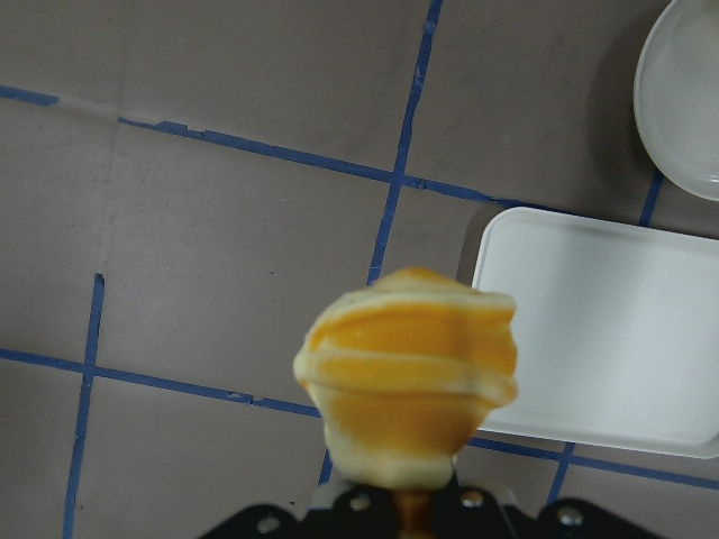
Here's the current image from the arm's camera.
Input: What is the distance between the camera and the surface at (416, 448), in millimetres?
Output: 129 mm
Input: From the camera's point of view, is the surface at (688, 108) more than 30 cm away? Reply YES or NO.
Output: YES
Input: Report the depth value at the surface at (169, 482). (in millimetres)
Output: 525 mm
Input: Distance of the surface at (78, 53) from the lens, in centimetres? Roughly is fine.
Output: 44 cm
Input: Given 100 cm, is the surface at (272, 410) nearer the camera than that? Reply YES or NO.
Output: YES
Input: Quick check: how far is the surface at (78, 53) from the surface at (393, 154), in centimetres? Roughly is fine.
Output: 28 cm
